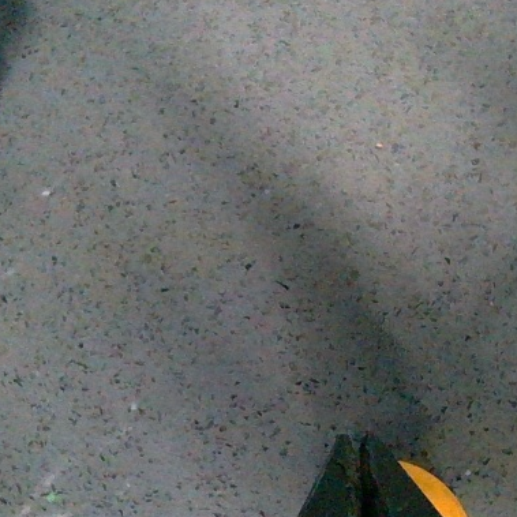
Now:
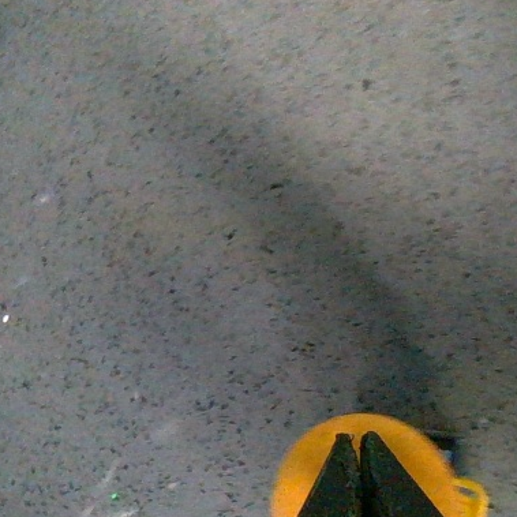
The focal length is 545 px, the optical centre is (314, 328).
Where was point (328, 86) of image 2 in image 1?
[359, 143]
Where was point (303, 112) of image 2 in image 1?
[333, 162]
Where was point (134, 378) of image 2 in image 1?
[133, 389]
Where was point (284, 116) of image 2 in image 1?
[315, 162]
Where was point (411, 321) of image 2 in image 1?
[412, 372]
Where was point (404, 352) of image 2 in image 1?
[402, 400]
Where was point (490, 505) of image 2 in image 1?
out of view
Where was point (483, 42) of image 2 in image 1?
[505, 130]
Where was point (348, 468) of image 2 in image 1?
on the gripper
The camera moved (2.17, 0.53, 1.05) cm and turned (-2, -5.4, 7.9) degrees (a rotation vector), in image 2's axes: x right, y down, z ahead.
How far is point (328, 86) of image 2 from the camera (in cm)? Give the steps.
In image 1: (359, 143)
Lens distortion: small
Without the rotation = (359, 143) rotated by (2, 5.4, -7.9) degrees = (384, 111)
Disparity in x = 384 - 328 = 56 px
Pixels from centre = 384 - 314 = 70 px
Depth = (focal length * move right - pixels from centre * move ahead) / disparity = (545 * 2.17 - 70 * 1.05) / 56 = (1182.65 - 73.5) / 56 = 1109.15 / 56 = 19.8 cm
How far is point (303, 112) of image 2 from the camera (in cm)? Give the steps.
In image 1: (333, 162)
Lens distortion: small
Without the rotation = (333, 162) rotated by (2, 5.4, -7.9) degrees = (360, 135)
Disparity in x = 360 - 303 = 57 px
Pixels from centre = 360 - 314 = 46 px
Depth = (focal length * move right - pixels from centre * move ahead) / disparity = (545 * 2.17 - 46 * 1.05) / 57 = (1182.65 - 48.3) / 57 = 1134.35 / 57 = 19.9 cm
